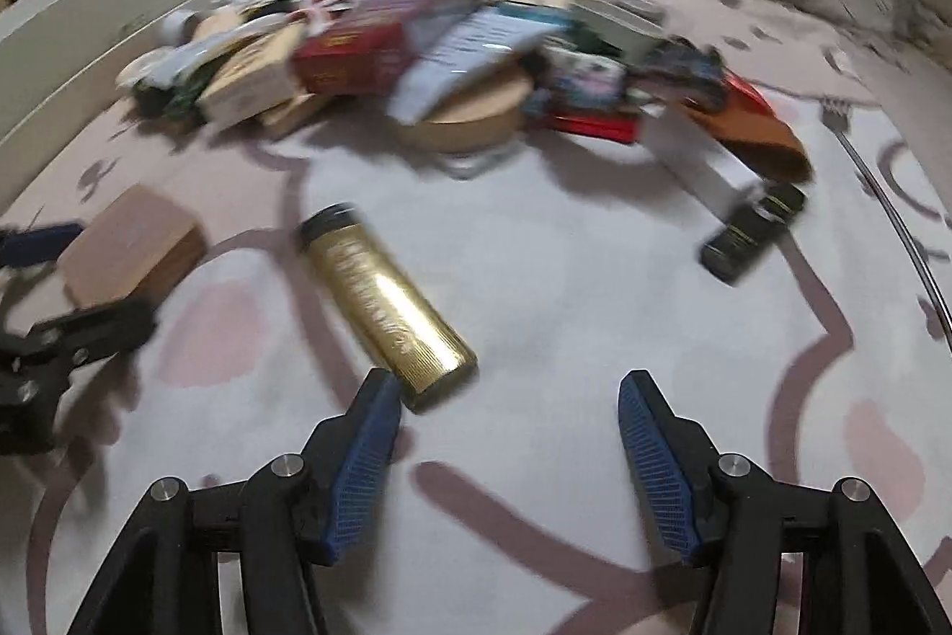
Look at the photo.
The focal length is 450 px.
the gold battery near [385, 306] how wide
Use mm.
24 millimeters
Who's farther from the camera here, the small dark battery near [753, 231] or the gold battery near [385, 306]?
The small dark battery
